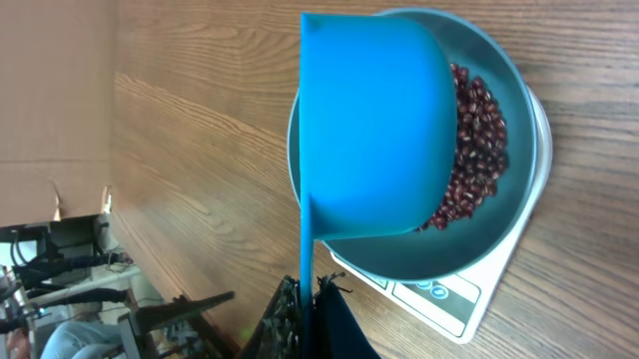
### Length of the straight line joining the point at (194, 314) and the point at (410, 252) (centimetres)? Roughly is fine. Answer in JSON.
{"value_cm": 19}

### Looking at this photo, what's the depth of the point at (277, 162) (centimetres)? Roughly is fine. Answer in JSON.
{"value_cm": 41}

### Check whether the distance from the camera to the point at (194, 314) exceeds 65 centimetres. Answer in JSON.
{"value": false}

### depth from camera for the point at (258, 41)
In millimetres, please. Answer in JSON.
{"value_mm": 419}

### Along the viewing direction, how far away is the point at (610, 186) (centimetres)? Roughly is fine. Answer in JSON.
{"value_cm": 21}

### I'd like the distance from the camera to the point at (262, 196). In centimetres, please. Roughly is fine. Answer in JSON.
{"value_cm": 44}

